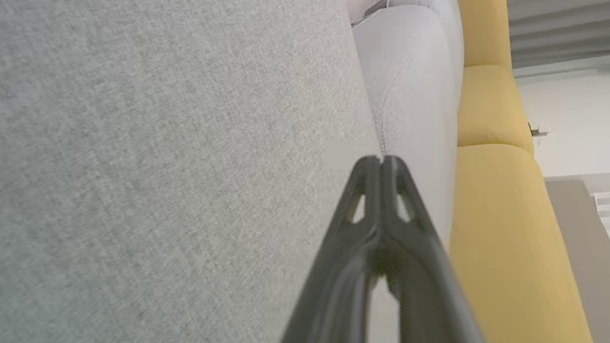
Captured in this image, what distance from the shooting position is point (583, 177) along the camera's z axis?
176.4 centimetres

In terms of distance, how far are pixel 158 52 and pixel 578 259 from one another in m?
1.607

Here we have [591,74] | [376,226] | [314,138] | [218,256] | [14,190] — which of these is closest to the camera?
[376,226]

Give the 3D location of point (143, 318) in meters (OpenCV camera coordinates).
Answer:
(-0.053, 0.049, 0.154)

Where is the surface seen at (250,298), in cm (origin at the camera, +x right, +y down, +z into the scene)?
(-2.4, 5.8, 20.2)

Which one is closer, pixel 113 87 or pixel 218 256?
pixel 113 87

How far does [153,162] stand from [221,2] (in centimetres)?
8.5

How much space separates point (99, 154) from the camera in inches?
5.57

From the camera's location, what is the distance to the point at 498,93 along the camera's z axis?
2068 mm

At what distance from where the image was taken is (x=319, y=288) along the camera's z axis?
68 mm

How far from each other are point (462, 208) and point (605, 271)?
0.546 meters

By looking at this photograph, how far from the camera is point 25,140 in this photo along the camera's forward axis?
0.406ft

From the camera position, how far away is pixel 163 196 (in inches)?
6.36

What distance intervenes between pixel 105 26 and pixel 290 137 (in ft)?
0.382

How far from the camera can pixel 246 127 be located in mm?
206

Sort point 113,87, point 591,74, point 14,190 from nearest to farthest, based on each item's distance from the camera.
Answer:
point 14,190
point 113,87
point 591,74

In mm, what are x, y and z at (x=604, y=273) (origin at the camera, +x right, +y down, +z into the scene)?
(994, 351, 1259)

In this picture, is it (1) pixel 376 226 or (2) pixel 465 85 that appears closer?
(1) pixel 376 226

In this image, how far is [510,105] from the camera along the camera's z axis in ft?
6.384

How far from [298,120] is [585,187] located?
1919 mm

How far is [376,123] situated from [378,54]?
0.888 ft

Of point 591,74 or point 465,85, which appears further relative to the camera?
point 591,74

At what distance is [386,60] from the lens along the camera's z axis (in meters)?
0.805
